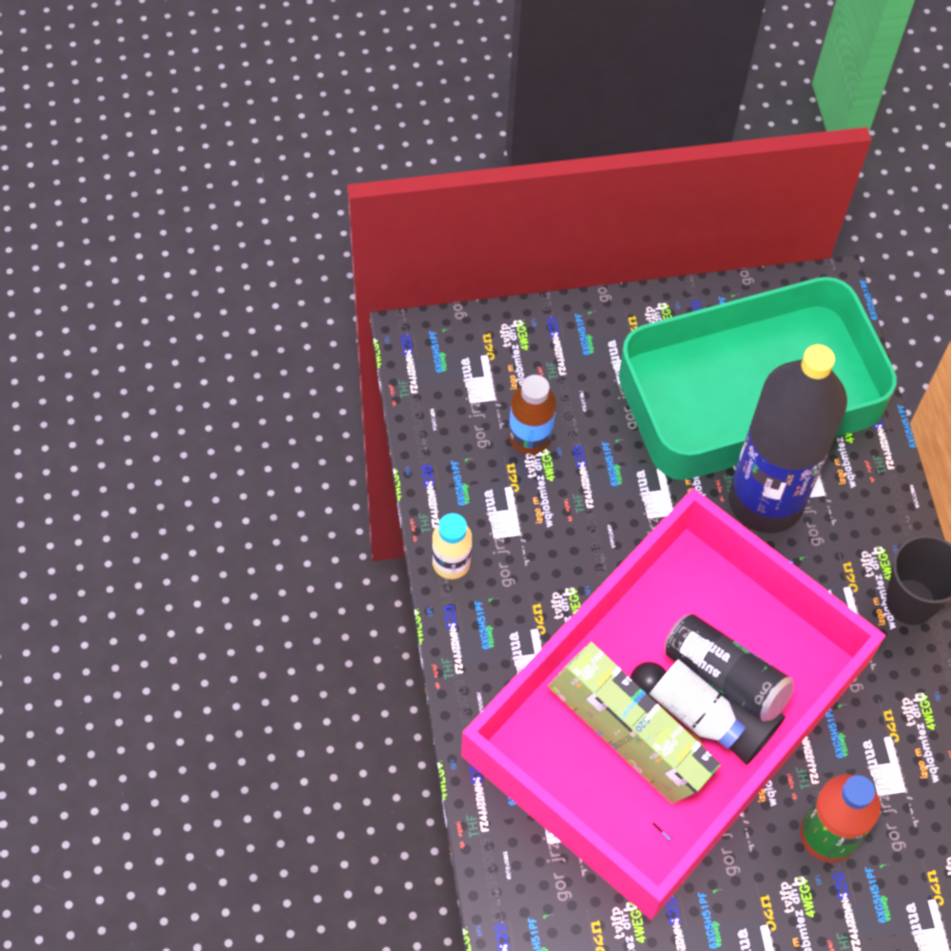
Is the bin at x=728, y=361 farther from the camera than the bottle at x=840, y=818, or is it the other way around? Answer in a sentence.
Seen from the camera, of the bin at x=728, y=361 and the bottle at x=840, y=818 the further one is the bin.

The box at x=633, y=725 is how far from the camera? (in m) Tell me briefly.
The box at x=633, y=725 sits 1.79 m from the camera.

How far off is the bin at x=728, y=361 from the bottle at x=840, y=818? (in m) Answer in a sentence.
The distance separating the bottle at x=840, y=818 and the bin at x=728, y=361 is roughly 0.60 m.

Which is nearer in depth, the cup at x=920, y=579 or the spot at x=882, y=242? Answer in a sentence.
Of the cup at x=920, y=579 and the spot at x=882, y=242, the lower depth value goes to the cup at x=920, y=579.

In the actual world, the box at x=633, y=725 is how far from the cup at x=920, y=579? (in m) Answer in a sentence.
distance from the box at x=633, y=725 to the cup at x=920, y=579 is roughly 0.42 m

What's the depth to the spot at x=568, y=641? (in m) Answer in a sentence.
The range from the camera to the spot at x=568, y=641 is 1.92 m.

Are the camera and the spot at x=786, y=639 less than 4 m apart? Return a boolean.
True

